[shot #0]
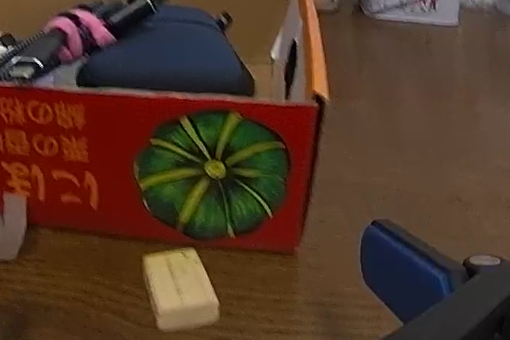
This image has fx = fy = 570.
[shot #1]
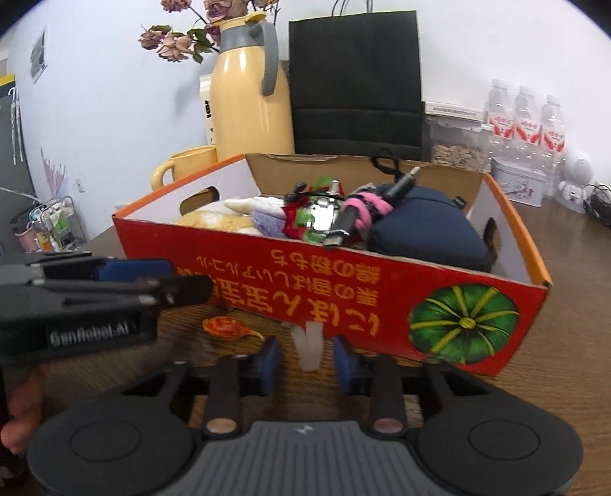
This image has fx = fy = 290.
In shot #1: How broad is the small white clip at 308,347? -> 18 millimetres
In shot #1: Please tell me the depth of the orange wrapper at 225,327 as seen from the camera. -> 182 millimetres
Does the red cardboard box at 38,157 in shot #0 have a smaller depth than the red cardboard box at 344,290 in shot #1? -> no
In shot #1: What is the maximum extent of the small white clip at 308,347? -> 30 millimetres
